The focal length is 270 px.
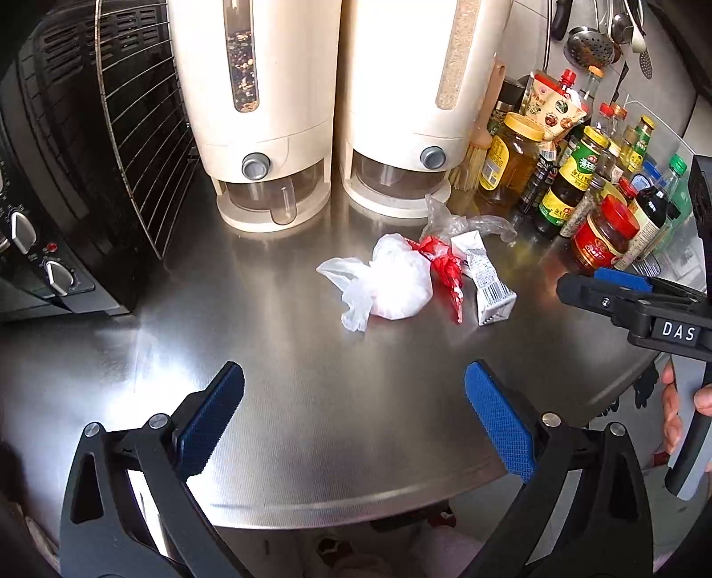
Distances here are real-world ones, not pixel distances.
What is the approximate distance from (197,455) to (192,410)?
0.015m

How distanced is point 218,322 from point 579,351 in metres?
0.392

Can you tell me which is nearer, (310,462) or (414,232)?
(310,462)

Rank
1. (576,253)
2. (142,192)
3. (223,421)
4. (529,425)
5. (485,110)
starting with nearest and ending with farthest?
(529,425), (223,421), (142,192), (485,110), (576,253)

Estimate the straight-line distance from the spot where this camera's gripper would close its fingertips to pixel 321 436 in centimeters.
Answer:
10.0

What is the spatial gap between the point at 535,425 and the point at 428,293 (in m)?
0.157

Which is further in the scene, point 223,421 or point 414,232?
point 414,232

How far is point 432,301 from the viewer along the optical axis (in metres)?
0.260

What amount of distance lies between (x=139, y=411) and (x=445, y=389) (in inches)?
10.98

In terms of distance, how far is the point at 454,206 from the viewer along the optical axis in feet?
1.138

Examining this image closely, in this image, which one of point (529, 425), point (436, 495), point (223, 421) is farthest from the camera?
point (436, 495)

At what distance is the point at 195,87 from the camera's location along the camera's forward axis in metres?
0.151

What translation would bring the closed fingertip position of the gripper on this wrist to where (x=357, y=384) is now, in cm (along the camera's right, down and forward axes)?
(0.1, 4.4, 8.1)

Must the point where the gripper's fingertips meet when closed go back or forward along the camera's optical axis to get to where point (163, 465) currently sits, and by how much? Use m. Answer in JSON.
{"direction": "back", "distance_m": 0.086}

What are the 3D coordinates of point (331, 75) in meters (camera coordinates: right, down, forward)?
(-0.024, -0.199, 0.200)

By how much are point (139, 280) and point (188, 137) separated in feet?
0.813

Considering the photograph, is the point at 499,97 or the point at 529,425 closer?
the point at 529,425

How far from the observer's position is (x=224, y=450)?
17.0cm

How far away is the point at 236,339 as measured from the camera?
224 millimetres

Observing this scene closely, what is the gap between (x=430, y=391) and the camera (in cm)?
21.1

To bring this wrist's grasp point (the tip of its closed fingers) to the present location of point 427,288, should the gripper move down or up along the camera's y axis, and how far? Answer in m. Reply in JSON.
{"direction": "up", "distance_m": 0.033}

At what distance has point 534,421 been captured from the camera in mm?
63

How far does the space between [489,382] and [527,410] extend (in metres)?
0.020

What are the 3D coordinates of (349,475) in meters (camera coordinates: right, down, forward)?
(-0.005, 0.141, 0.170)

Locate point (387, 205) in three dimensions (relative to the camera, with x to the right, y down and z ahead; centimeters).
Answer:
(3.8, -9.8, 31.7)

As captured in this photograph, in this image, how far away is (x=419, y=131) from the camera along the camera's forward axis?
0.740ft

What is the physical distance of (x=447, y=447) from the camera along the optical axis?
18.4 cm
